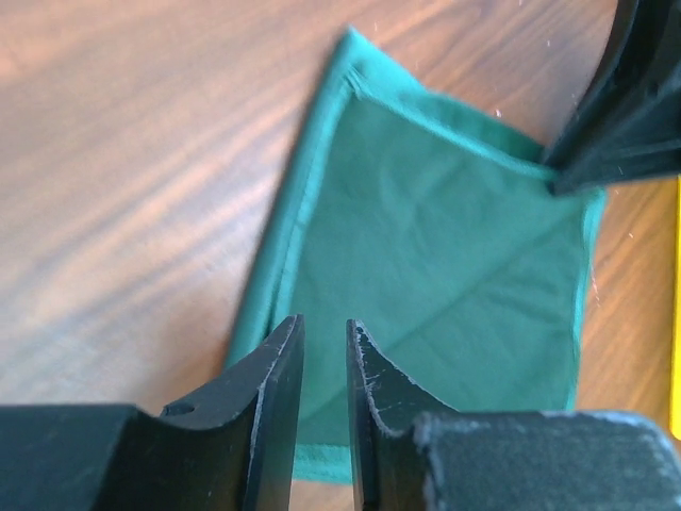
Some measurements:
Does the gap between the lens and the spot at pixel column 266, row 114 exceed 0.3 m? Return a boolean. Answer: False
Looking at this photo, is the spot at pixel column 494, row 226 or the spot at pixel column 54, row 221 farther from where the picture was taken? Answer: spot at pixel column 494, row 226
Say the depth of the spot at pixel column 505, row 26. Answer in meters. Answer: 0.311
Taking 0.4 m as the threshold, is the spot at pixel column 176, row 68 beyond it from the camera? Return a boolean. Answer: False
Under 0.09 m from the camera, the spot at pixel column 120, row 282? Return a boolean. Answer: False
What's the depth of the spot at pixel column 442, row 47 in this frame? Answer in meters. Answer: 0.287
